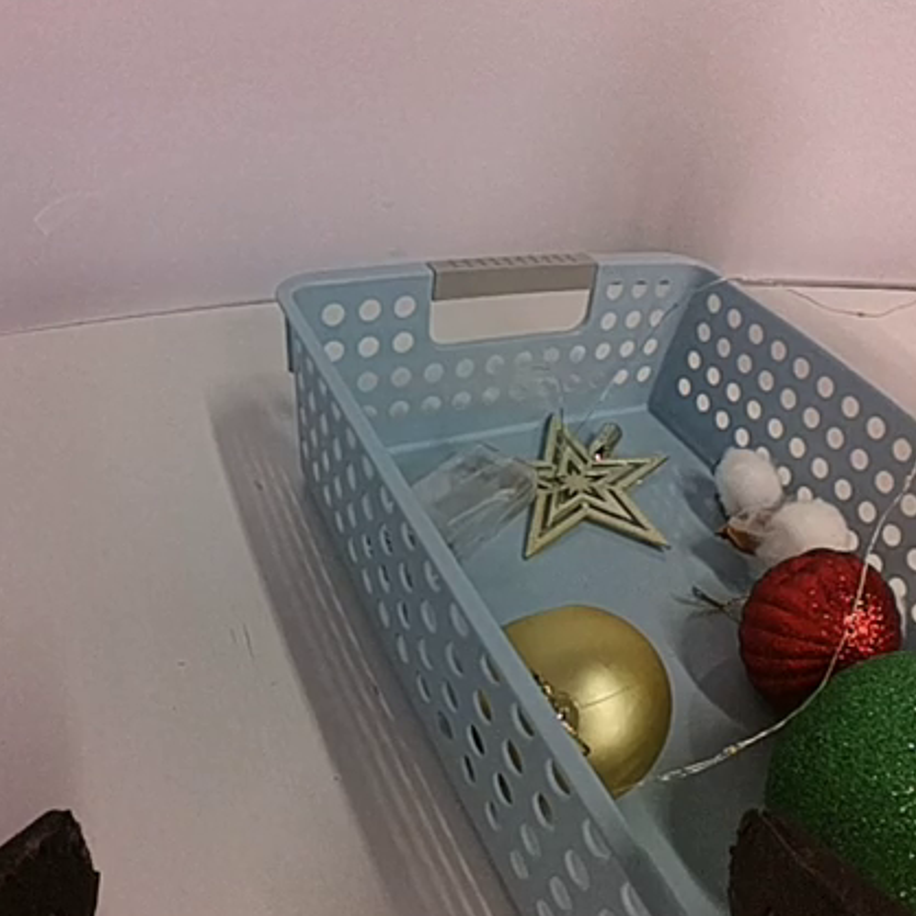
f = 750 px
How far in front of the end effector tip, along its axis, is the gold ball ornament seen at (597, 667)? (Unit: cm) Answer: 8.5 cm
How should I move, left or right, to get my gripper in line with the gold ball ornament seen at (597, 667)? Answer: right
